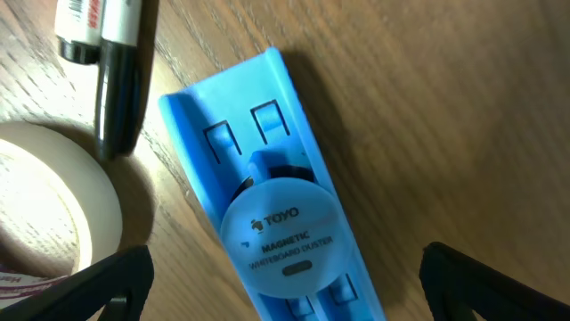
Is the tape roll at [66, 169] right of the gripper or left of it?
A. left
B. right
A. left
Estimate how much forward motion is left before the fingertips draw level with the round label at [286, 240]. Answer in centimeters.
1.9 cm.
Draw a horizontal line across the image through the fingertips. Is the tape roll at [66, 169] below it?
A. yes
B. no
B. no
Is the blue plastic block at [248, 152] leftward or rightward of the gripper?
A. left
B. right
A. left
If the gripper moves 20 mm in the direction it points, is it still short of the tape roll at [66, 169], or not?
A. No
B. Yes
B. Yes
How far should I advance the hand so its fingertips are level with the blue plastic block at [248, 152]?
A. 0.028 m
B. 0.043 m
B. 0.043 m
